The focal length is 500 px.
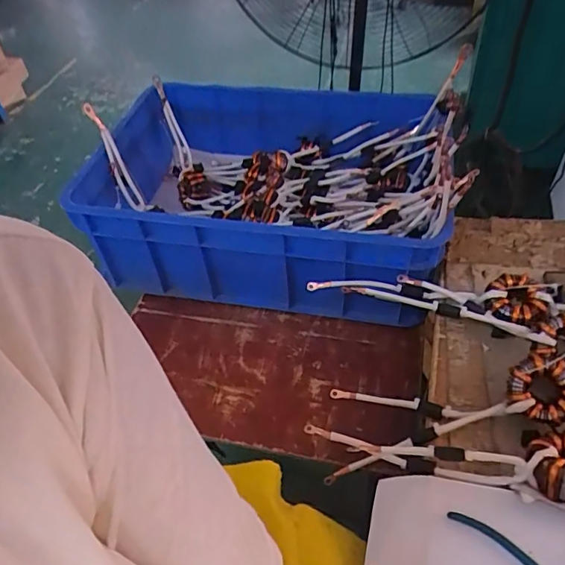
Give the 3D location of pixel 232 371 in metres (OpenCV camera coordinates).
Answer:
(-0.079, 0.142, 0.794)

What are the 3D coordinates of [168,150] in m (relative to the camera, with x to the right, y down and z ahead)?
(-0.244, -0.282, 1.061)

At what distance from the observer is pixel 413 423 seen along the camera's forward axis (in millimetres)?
652

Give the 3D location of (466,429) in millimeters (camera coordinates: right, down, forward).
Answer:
(223, 178, 604)

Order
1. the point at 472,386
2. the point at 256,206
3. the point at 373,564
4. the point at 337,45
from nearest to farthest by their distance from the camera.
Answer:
the point at 373,564, the point at 472,386, the point at 256,206, the point at 337,45

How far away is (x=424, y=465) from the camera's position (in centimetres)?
55.9

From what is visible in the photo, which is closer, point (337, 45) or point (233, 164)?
point (233, 164)

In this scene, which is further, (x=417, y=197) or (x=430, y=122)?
(x=430, y=122)

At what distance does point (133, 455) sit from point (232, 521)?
0.239 feet

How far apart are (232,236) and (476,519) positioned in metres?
0.47

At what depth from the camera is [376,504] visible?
1.752 feet

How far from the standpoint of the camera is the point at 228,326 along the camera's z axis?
85.9 centimetres

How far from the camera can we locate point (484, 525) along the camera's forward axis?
1.649 ft

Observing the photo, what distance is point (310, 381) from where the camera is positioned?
2.526ft

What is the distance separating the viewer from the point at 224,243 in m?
0.76

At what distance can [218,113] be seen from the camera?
1025 millimetres

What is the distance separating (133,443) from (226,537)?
0.247ft

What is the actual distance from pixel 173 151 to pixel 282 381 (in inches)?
22.32

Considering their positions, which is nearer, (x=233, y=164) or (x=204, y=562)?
(x=204, y=562)

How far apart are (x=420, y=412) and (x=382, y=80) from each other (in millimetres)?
1278

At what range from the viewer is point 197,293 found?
887mm

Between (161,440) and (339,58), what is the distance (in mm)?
1683

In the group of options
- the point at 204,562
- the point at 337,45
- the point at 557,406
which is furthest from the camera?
the point at 337,45
